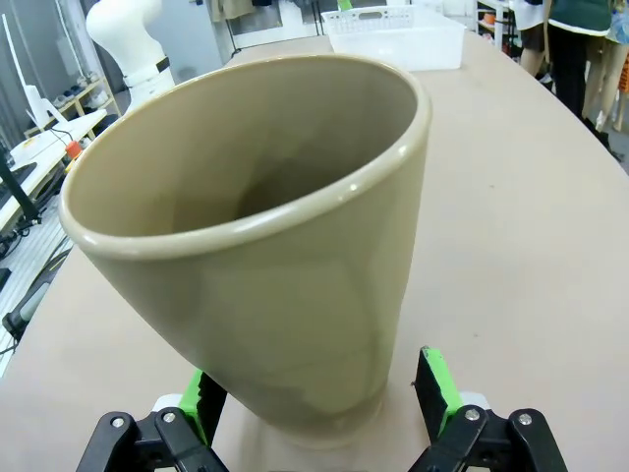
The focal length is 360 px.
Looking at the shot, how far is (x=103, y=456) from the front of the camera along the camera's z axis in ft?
0.223

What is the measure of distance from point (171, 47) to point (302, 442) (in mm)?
3974

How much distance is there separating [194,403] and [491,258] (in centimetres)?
21.2

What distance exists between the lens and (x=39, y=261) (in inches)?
22.09

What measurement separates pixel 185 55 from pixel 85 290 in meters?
3.756

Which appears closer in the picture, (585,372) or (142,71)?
(585,372)

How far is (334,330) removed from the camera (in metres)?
0.080

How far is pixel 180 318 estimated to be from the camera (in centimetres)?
6.8

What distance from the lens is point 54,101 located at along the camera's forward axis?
2175 mm

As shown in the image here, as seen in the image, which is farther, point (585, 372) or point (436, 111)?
point (436, 111)

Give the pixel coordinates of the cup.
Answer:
(276, 247)

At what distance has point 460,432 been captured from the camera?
0.266 feet

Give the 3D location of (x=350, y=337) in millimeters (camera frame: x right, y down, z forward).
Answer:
(8, 21, 86)

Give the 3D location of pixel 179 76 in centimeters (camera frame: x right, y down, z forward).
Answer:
(-148.4, -187.6, 333.3)

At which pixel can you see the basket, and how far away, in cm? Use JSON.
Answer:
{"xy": [393, 33], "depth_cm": 44.8}

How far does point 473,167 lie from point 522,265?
0.121 m

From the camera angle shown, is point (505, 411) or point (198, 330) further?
point (505, 411)

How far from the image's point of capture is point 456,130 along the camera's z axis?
1.171 feet

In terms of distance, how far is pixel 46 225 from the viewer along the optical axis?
0.649 m
